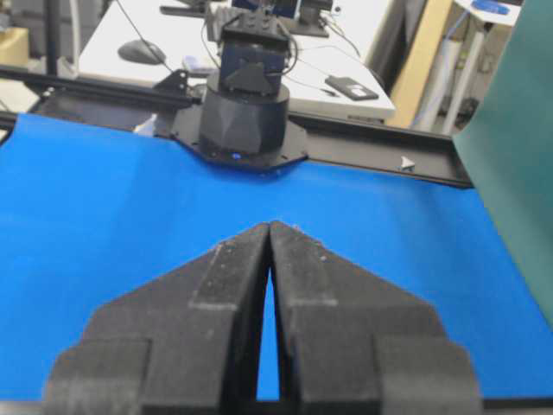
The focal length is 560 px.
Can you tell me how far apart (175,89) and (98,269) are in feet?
1.57

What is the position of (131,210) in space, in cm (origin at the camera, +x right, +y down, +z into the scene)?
(-16.5, -0.6, 65.8)

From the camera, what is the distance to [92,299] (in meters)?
0.52

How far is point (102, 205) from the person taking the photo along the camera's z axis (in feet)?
2.16

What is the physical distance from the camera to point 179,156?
0.79 meters

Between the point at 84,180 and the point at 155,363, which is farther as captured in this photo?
the point at 84,180

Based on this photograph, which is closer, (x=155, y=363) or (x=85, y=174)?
(x=155, y=363)

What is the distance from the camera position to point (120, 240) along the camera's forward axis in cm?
60.6

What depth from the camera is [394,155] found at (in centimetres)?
93.2

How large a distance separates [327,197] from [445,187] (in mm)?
203

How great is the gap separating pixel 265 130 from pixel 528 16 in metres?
0.34

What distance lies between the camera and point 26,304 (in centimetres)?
50.6

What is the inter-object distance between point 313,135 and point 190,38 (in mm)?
527

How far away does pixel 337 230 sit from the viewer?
69.5 centimetres

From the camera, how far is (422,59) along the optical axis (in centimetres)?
229.2

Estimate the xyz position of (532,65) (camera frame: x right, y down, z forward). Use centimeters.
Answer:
(30.3, -17.5, 65.4)

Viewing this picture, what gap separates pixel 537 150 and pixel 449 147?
0.34 metres

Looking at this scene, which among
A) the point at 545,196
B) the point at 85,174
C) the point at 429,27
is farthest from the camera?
the point at 429,27

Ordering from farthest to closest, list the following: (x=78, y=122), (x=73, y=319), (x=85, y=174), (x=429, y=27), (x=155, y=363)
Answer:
1. (x=429, y=27)
2. (x=78, y=122)
3. (x=85, y=174)
4. (x=73, y=319)
5. (x=155, y=363)

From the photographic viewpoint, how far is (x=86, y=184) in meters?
0.69

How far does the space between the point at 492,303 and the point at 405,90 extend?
6.070ft

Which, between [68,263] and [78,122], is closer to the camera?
[68,263]

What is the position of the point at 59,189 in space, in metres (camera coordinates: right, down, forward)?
(-0.255, -0.031, 0.670)
